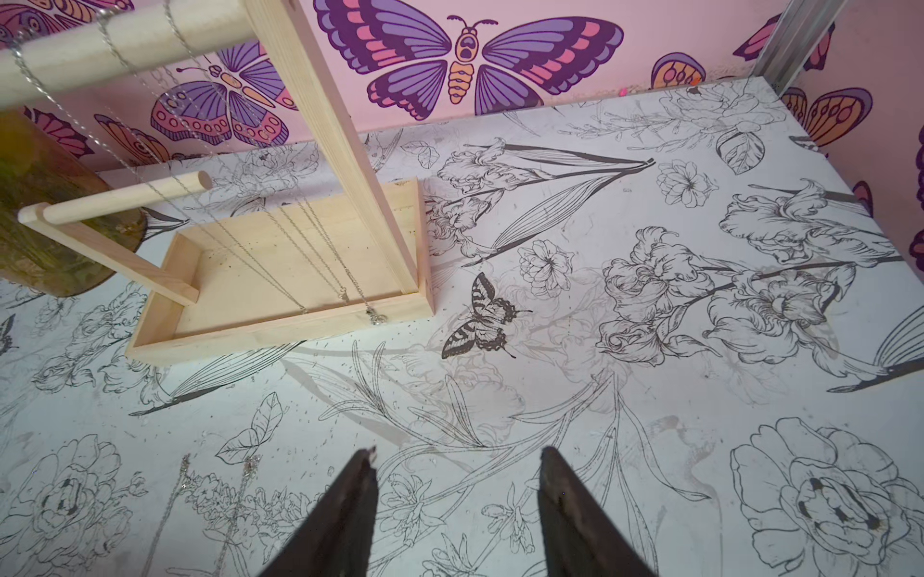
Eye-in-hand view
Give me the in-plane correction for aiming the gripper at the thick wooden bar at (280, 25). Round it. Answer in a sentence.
The horizontal and vertical correction to target the thick wooden bar at (280, 25) is 0.07 meters to the left and 0.12 meters up.

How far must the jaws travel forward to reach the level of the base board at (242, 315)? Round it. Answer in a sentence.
Ignoring sideways offset, the base board at (242, 315) is ahead of the fingertips along the tool axis by 0.25 meters.

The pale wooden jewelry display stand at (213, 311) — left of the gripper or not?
yes

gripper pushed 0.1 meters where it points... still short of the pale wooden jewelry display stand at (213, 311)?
yes

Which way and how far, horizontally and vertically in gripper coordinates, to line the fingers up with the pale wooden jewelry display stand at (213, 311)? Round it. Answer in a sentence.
The sideways and vertical offset from the gripper's axis to the pale wooden jewelry display stand at (213, 311) is 0.28 meters to the left and 0.11 meters down.

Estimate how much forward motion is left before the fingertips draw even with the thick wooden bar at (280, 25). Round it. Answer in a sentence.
Looking down the gripper's axis, the fingertips are behind the thick wooden bar at (280, 25) by 0.10 meters.

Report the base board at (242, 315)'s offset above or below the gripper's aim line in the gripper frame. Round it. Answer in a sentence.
For the arm to point straight at the base board at (242, 315), its up/down shift in the gripper's frame is 0.11 meters down.

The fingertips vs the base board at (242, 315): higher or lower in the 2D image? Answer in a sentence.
The fingertips are lower in the 2D image.

